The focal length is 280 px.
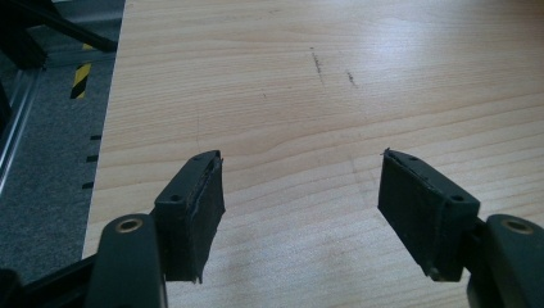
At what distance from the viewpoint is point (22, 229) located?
923 mm

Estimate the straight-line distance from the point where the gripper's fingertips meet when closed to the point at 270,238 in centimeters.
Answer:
5.8

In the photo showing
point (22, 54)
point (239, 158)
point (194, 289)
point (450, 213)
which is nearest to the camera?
point (450, 213)

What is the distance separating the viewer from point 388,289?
14.0cm

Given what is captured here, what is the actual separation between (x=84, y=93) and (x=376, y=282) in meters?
1.46

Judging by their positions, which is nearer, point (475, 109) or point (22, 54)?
point (475, 109)

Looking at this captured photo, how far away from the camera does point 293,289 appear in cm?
14.1

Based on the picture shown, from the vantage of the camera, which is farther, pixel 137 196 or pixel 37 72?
pixel 37 72

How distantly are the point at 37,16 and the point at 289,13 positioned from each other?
140.5 centimetres

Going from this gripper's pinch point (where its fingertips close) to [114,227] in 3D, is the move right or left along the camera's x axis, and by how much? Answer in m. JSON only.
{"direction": "left", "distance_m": 0.046}

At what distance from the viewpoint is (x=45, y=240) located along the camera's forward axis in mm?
901

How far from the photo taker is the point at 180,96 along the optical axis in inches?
8.18

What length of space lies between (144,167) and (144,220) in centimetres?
12.1

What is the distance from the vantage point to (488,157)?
0.588ft

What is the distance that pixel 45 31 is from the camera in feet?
4.63

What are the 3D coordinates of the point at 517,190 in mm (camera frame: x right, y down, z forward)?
(149, 22, 167)

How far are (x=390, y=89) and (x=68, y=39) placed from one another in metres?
1.77

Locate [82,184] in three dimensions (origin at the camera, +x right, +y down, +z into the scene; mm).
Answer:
(-687, 108, 1003)

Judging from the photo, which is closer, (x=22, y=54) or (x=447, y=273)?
(x=447, y=273)

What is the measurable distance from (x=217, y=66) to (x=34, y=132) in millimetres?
1296

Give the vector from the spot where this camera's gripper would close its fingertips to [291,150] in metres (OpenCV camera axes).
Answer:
(0.003, -0.010, 0.070)

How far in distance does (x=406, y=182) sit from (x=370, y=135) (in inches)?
4.23

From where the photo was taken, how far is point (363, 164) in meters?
0.18

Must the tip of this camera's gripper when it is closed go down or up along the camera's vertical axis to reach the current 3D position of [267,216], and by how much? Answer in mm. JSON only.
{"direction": "down", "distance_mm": 28}

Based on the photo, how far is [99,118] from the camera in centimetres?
115.7

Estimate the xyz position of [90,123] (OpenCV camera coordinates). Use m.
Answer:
(-0.752, -0.126, 1.144)

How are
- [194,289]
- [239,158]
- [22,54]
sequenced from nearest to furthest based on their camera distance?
[194,289]
[239,158]
[22,54]
